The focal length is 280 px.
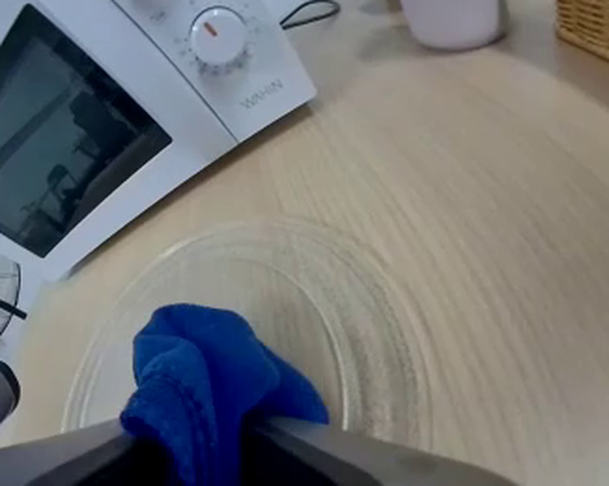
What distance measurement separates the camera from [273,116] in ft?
0.769

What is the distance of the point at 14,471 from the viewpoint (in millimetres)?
29

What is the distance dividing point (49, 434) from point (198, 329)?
0.742 feet

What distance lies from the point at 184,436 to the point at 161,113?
0.232 metres

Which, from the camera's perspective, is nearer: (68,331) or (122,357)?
(122,357)

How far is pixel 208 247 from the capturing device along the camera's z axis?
0.201 metres

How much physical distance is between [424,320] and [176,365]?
98 mm

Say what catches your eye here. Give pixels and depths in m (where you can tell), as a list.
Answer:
- glass turntable plate [365, 300]
- blue cloth [200, 380]: 0.086 m

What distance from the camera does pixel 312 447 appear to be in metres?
0.073

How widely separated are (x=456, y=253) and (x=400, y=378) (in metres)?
0.059

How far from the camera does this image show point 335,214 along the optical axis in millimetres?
169

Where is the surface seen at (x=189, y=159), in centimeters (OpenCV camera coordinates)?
(-10.1, -7.9, 24.1)

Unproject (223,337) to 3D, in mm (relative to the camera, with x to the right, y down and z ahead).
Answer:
(-31, 38, 106)

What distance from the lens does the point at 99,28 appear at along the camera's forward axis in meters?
0.143

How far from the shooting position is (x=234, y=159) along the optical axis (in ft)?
0.879

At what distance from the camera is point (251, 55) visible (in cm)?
19.2

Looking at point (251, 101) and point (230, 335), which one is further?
point (251, 101)

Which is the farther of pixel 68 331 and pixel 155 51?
pixel 68 331
